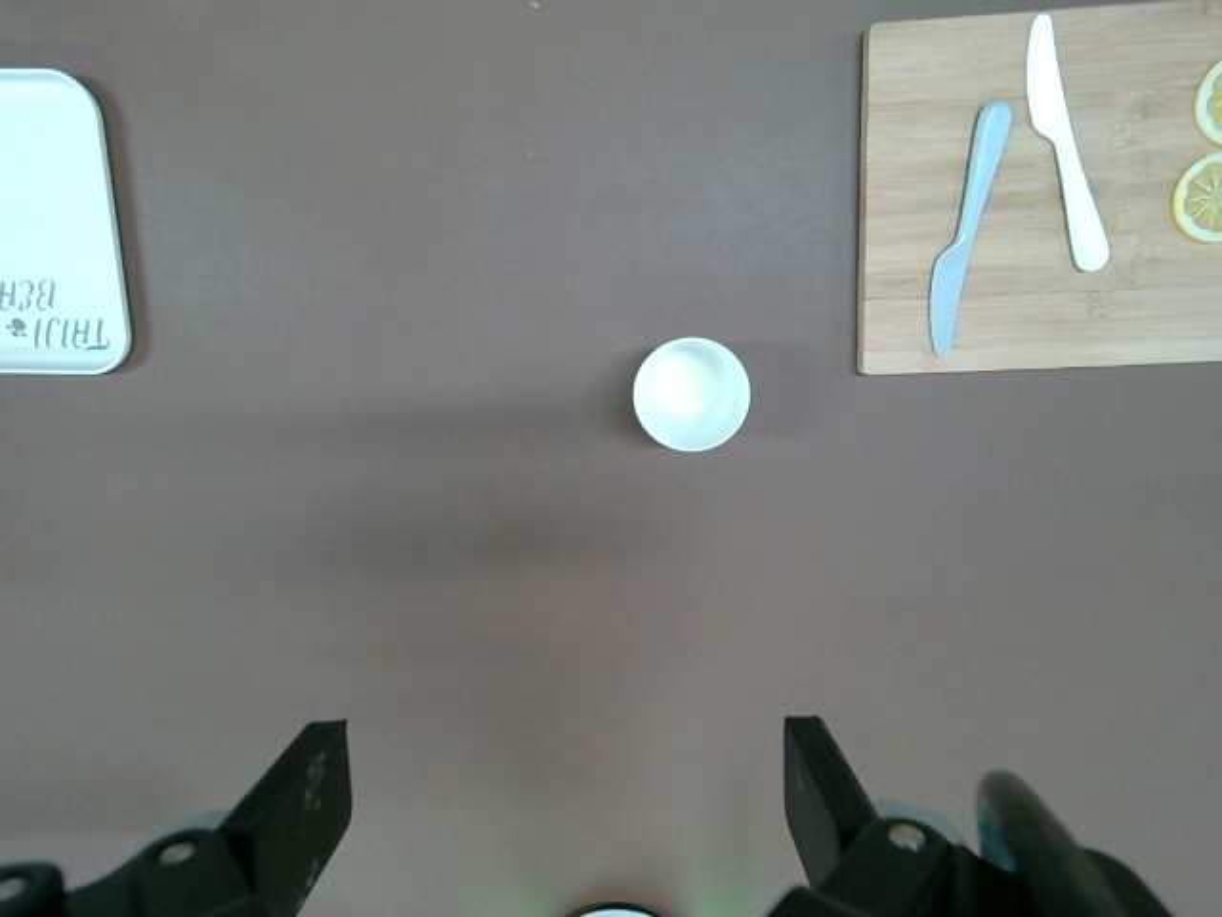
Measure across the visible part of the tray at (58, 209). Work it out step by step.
Real size ≈ 22.2 cm
Opposite edges: (66, 73), (66, 375)
Size in the image = 375 − 73 = 302 px
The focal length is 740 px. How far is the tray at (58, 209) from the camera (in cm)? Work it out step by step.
Depth = focal length × real size / size in the image = 740 × 22.2 / 302 = 54.4 cm
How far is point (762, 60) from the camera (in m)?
0.519
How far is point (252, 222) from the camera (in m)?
0.559
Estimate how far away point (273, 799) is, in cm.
11.7
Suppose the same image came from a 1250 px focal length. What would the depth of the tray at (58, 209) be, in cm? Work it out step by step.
Depth = focal length × real size / size in the image = 1250 × 22.2 / 302 = 91.9 cm
